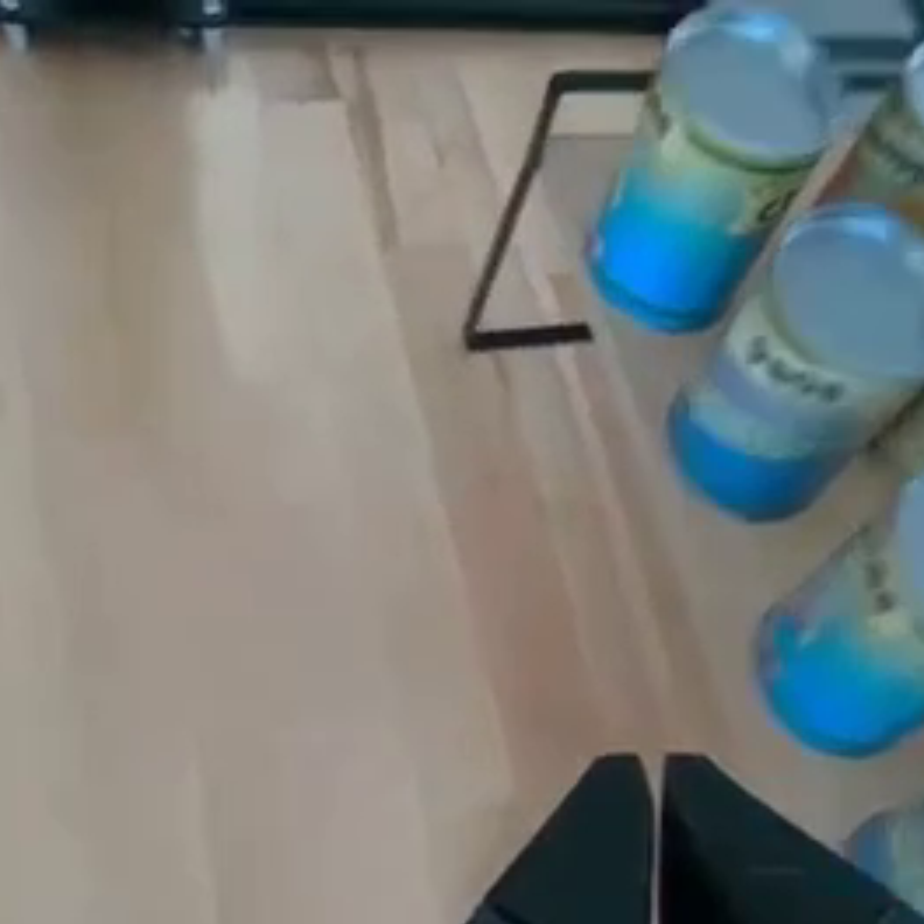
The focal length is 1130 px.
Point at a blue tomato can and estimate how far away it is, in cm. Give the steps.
Pixel: (736, 120)
Opposite edges: (637, 140), (793, 201)
Size in the image = √((793 − 637)² + (201 − 140)²) = 168 px
Real size ≈ 6.0 cm
Distance from the camera = focal length × real size ÷ size in the image = 1130 × 6.0 ÷ 168 = 40.4 cm
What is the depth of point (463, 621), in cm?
55.6
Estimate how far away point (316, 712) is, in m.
0.520
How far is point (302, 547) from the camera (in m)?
0.550
